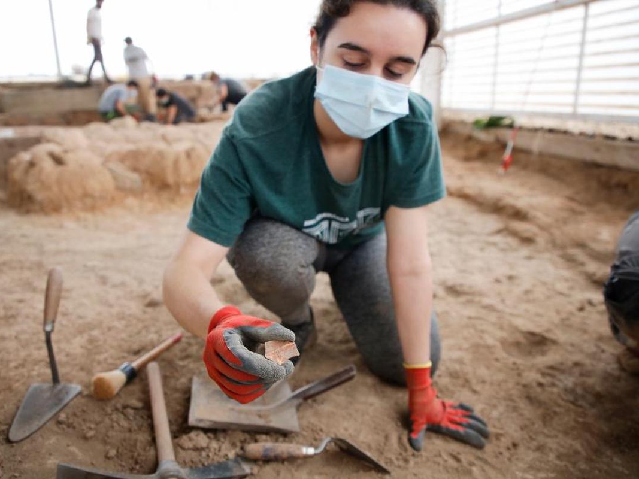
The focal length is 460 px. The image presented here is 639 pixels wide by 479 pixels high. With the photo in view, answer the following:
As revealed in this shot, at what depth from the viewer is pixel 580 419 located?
1.43m

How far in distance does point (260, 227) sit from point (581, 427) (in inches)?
44.9

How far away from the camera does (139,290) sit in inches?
84.6

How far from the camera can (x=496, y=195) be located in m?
3.65

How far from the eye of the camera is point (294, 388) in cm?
153

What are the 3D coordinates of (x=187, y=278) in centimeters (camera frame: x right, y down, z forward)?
(-32, 9, 112)

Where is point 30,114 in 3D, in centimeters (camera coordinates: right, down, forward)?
(-398, -173, 628)

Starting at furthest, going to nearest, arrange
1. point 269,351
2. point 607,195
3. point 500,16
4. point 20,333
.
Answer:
point 500,16 → point 607,195 → point 20,333 → point 269,351

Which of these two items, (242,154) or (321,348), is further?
(321,348)

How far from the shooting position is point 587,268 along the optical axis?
247 cm

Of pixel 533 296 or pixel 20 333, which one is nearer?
pixel 20 333

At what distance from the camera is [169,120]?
236 inches

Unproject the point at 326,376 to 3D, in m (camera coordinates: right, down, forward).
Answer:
(0.02, 0.46, 1.56)

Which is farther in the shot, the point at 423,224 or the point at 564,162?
the point at 564,162

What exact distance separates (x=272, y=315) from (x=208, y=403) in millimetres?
616

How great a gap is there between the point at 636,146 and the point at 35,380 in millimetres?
3718

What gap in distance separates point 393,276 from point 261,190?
0.47m

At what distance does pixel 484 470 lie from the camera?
124cm

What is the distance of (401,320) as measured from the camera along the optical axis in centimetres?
138

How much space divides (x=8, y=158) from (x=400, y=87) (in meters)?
4.06

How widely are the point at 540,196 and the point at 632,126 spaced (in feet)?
2.78

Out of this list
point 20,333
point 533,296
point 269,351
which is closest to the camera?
point 269,351

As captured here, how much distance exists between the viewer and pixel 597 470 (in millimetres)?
1252
